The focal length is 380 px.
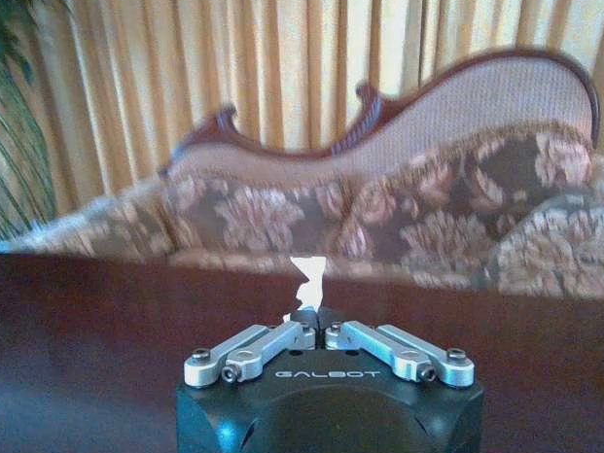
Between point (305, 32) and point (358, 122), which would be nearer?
point (358, 122)

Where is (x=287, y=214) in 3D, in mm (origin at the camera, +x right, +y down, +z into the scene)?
(-52, -44, 1365)

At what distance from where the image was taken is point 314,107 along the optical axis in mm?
1995

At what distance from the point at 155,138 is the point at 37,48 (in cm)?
78.6

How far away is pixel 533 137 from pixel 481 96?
27.4 cm

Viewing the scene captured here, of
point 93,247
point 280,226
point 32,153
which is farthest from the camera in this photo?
point 32,153

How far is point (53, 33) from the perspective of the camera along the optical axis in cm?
207.5

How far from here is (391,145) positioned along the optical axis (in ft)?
4.712

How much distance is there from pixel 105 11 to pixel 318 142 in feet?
4.360

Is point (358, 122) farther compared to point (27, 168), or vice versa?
point (27, 168)

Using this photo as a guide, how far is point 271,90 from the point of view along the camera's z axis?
201.0 centimetres

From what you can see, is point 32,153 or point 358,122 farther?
point 32,153

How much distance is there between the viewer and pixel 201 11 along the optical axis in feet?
6.306

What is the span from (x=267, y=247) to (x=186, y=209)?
1.081 feet

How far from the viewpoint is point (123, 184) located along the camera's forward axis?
7.741ft

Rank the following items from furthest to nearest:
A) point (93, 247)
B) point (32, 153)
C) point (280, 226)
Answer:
1. point (32, 153)
2. point (280, 226)
3. point (93, 247)

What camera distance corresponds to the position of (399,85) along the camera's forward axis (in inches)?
72.10

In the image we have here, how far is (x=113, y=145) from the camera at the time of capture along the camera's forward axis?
2274mm

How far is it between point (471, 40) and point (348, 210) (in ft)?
3.668

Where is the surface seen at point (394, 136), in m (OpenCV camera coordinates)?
(0.347, -0.338, 1.436)

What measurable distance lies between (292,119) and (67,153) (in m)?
1.461

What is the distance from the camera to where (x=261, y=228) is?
1.362 m

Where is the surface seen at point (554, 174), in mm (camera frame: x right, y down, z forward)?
(738, -152, 1115)
